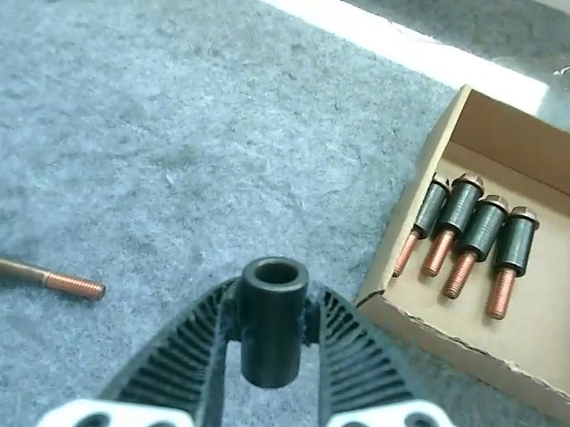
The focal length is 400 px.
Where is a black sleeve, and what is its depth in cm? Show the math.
Position in the image: (269, 342)
Edges: (273, 257), (273, 388)
Size in pixels = 388 − 257 = 131 px
Real size ≈ 4.0 cm
Depth = focal length × real size / size in pixels = 400 × 4.0 / 131 = 12.2 cm
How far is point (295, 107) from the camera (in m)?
0.29
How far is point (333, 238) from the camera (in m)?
0.25
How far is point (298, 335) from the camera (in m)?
0.12
